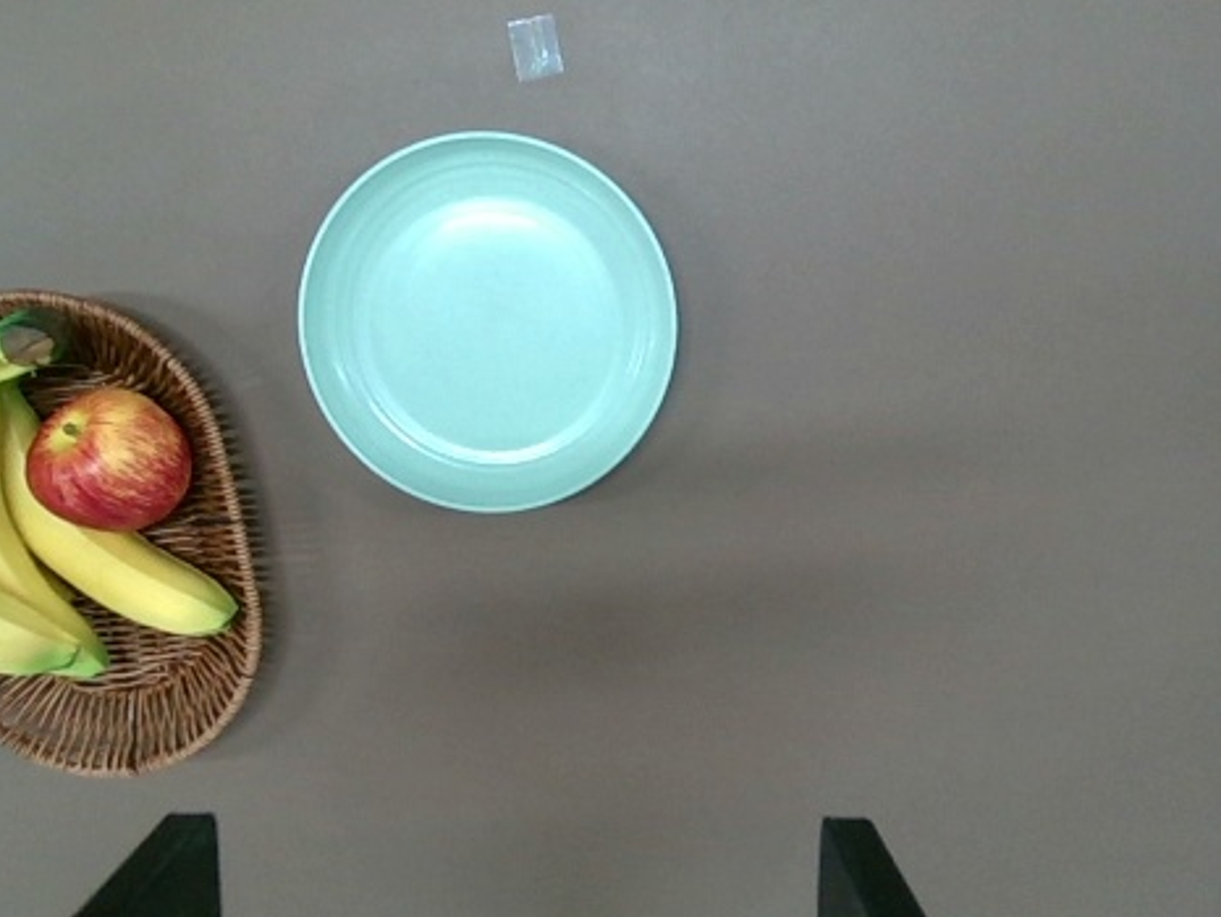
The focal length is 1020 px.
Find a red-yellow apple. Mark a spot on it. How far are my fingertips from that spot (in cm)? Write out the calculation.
Where the fingertips would meet: pixel (523, 838), depth ~ 16.4 cm
Red-yellow apple: pixel (111, 462), depth ~ 50.5 cm
Forward = object depth - fingertip depth = 50.5 - 16.4 = 34.1 cm
Right of the fingertips ~ -22.7 cm
Down from the fingertips ~ -5.8 cm
Straight-line distance = sqrt(forward**2 + right**2 + down**2) = sqrt(34.1**2 + (-22.7)**2 + (-5.8)**2) = 41.4 cm
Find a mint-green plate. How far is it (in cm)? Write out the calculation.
Position in the image: (488, 310)
Edges: (487, 134), (487, 509)
Apparent span = 509 - 134 = 375 px
True span ~ 19.5 cm
Distance from the camera = focal length * true span / apparent span = 1020 * 19.5 / 375 = 53.0 cm
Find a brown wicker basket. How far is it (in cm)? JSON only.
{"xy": [163, 698], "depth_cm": 59.6}
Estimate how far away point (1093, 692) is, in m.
0.575
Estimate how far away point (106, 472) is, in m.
0.505
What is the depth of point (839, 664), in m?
0.580
